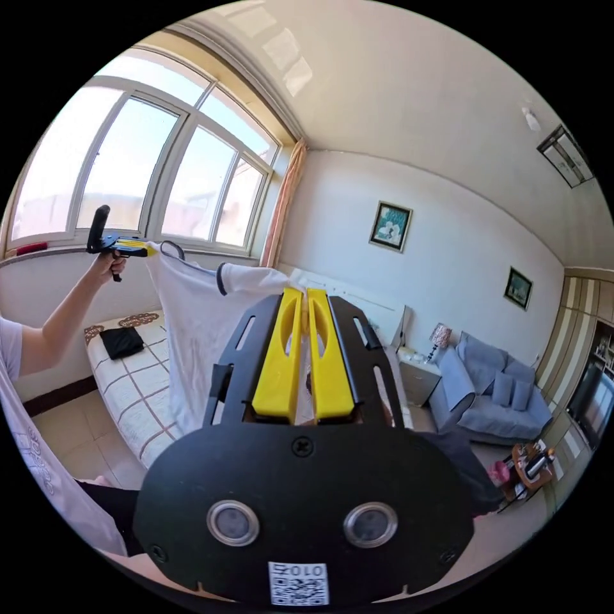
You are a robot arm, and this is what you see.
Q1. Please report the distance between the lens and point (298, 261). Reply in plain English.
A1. Point (298, 261) sits about 2.40 meters away.

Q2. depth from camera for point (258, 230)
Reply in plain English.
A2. It's about 2.24 meters away.

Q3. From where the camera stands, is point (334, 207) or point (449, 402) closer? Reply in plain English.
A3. That would be point (449, 402).

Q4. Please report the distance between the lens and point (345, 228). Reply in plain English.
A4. It's about 2.11 meters away.

